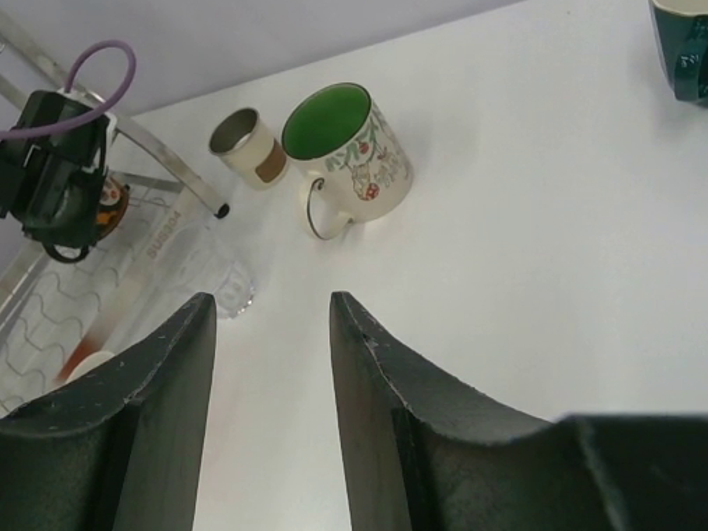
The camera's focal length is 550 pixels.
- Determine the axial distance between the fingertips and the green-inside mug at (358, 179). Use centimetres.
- around 29.9 centimetres
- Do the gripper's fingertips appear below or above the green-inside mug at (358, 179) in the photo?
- below
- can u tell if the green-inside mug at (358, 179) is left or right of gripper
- right
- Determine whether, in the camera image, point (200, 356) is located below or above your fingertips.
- below
